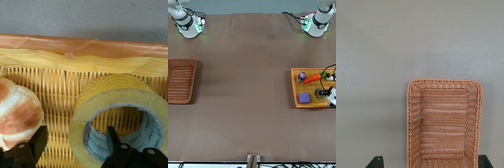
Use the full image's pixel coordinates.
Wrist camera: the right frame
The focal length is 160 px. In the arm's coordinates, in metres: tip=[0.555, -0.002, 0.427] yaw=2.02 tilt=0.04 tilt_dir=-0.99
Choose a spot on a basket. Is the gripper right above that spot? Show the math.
Basket: at (444, 128)
Spot straight below the gripper: (442, 102)
Gap right in the picture: about 0.007 m
Gap up in the picture: about -0.099 m
Picture right, in the arm's axes = (cos(yaw), sin(yaw)) = (cos(2.02), sin(2.02)) = (-0.434, 0.901)
Picture up, in the arm's axes = (-sin(yaw), cos(yaw)) = (-0.901, -0.434)
Move = gap right * picture right + gap up * picture up = 0.007 * (-0.434, 0.901) + (-0.099) * (-0.901, -0.434) = (0.086, 0.049) m
Target = tip + move = (0.555, -0.002) + (0.086, 0.049) = (0.641, 0.047) m
Distance to move = sqrt(0.086^2 + 0.049^2) = 0.099 m
Lined up (within 0.02 m)? 0.099 >= 0.02, so no
